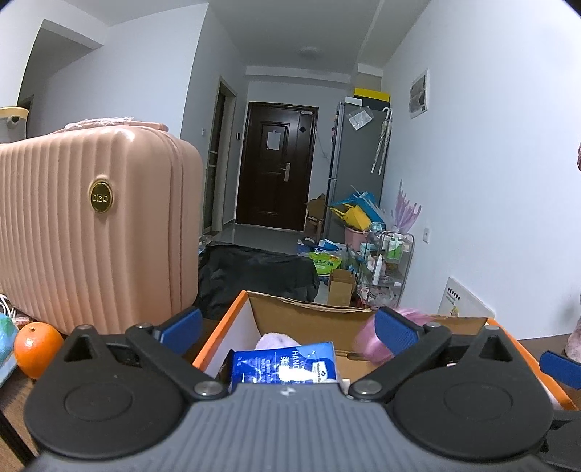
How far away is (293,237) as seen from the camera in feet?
13.774

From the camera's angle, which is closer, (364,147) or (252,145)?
(364,147)

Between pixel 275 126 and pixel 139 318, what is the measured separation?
4.460 meters

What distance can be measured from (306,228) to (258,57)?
2.835m

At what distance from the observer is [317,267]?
2298 millimetres

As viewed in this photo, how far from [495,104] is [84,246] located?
1392mm

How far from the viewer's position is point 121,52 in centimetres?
196.5

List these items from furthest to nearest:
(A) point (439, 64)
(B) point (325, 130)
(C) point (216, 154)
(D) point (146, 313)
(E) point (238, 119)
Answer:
(B) point (325, 130), (E) point (238, 119), (C) point (216, 154), (A) point (439, 64), (D) point (146, 313)

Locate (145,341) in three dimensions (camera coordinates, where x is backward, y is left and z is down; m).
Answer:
(-0.081, 0.050, 0.034)

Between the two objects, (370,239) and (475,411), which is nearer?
(475,411)

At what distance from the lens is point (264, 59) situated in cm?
343.0

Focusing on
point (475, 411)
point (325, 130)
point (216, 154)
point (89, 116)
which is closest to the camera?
point (475, 411)

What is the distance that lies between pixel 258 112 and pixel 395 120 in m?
2.604

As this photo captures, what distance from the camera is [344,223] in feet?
8.448

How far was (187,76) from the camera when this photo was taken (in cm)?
205.1

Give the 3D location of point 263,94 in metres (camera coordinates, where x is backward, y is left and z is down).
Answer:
(-4.043, 0.423, -2.474)

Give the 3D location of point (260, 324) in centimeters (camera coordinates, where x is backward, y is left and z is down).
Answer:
(-31.2, 3.4, 9.6)

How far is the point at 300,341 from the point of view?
31.3 cm

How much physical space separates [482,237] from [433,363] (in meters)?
1.181

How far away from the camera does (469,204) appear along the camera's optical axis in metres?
1.083

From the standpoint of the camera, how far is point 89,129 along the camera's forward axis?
177 mm

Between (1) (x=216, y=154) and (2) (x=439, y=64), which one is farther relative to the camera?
(1) (x=216, y=154)

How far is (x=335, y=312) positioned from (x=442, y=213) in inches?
53.59
